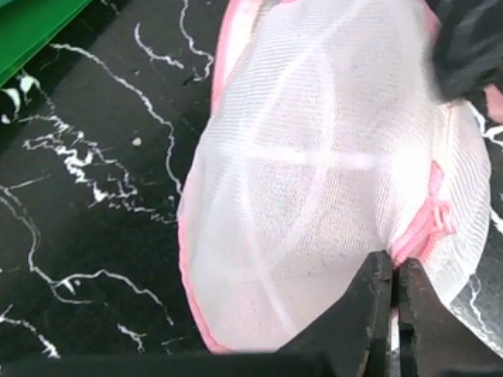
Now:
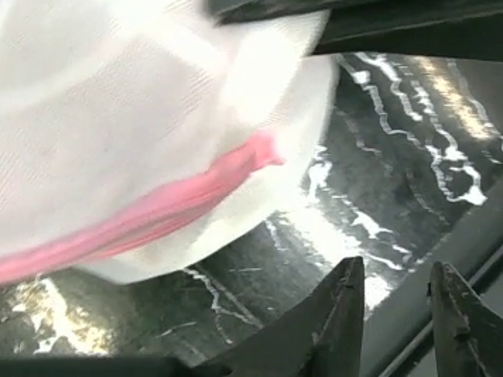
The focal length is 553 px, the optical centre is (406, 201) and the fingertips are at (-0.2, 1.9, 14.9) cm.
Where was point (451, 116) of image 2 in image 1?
out of view
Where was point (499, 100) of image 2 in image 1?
out of view
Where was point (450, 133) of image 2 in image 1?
out of view
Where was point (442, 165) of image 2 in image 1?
out of view
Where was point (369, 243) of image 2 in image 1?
out of view
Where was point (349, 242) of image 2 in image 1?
out of view
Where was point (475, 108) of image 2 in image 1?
out of view
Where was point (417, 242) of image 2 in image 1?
out of view
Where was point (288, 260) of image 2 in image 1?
[494, 342]
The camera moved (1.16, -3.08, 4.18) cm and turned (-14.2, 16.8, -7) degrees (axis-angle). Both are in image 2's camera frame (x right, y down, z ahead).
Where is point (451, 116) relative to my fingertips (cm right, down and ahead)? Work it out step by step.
In image 1: out of view, so can't triangulate
Depth ≈ 32.0 cm
Right of the camera = (x − centre x) × depth ÷ focal length = (451 − 406) × 32.0 ÷ 553 = 2.6 cm
Down from the camera = (y − centre y) × depth ÷ focal length = (116 − 201) × 32.0 ÷ 553 = -4.9 cm
From the fingertips = (right, down, depth) − fingertips = (2.6, -4.9, 32.0) − (-0.2, 1.9, 14.9) = (2.8, -6.8, 17.1) cm
If I closed now, would that point be between the fingertips? no
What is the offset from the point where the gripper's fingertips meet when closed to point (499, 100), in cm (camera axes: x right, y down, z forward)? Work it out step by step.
In image 1: out of view, so can't triangulate
Depth ≈ 33.1 cm
Right of the camera = (x − centre x) × depth ÷ focal length = (499 − 406) × 33.1 ÷ 553 = 5.6 cm
Down from the camera = (y − centre y) × depth ÷ focal length = (100 − 201) × 33.1 ÷ 553 = -6.0 cm
From the fingertips = (right, down, depth) − fingertips = (5.6, -6.0, 33.1) − (-0.2, 1.9, 14.9) = (5.8, -7.9, 18.2) cm
If I closed now, would that point be between the fingertips? no
